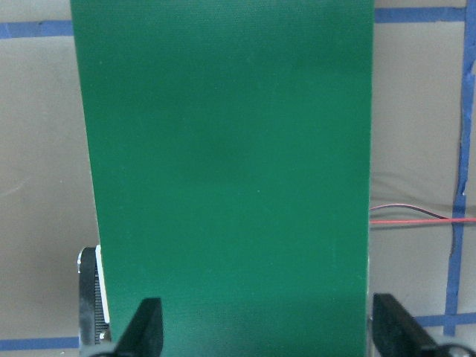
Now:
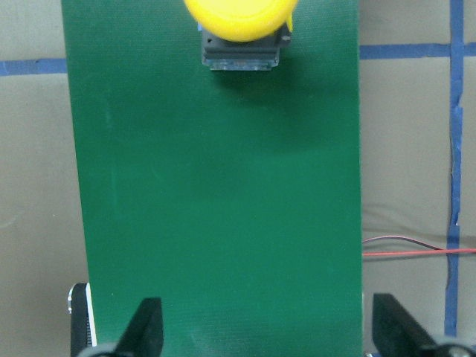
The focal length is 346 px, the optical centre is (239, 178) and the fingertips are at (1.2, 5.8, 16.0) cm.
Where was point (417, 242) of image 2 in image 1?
[423, 210]
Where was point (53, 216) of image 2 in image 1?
[61, 181]
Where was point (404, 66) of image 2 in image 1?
[417, 31]
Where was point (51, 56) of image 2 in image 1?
[55, 17]
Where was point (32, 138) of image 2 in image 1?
[37, 103]
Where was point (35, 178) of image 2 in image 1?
[41, 143]
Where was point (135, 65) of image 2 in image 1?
[143, 26]
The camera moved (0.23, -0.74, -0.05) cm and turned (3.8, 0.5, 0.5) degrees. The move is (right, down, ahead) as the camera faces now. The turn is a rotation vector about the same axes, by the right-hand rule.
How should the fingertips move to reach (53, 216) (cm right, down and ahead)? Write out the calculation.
Same point in image 1: (61, 181)
Lens distortion: small
With the camera's turn undone = (61, 181) rotated by (-3.8, -0.5, -0.5) degrees = (57, 206)
Disparity in y = 206 - 216 = -10 px
Pixels from centre = 206 - 178 = 28 px
Depth = (focal length * move down - pixels from centre * move ahead) / disparity = (346 * (-0.74) - 28 * (-0.05)) / (-10) = (-256.04 - (-1.4)) / (-10) = -254.64 / (-10) = 25.5 cm
Right of the camera = (x - centre x) * depth / focal length = (53 - 239) * 25.5 / 346 = -13.7 cm
Down from the camera = (y - centre y) * depth / focal length = (216 - 178) * 25.5 / 346 = 2.8 cm
From the fingertips = (right, down, depth) - fingertips = (-13.7, 2.8, 25.5) - (1.2, 5.8, 16.0) = (-14.9, -3.0, 9.5) cm
If I closed now, would that point be between the fingertips? no
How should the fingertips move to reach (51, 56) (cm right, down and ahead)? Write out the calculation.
Same point in image 1: (55, 17)
Lens distortion: small, but the shift is too small to rely on once the turn is undone
Estimated depth ≈ 24.3 cm
Right of the camera = (x - centre x) * depth / focal length = (51 - 239) * 24.3 / 346 = -13.2 cm
Down from the camera = (y - centre y) * depth / focal length = (56 - 178) * 24.3 / 346 = -8.6 cm
From the fingertips = (right, down, depth) - fingertips = (-13.2, -8.6, 24.3) - (1.2, 5.8, 16.0) = (-14.4, -14.4, 8.3) cm
If I closed now, would that point be between the fingertips? no
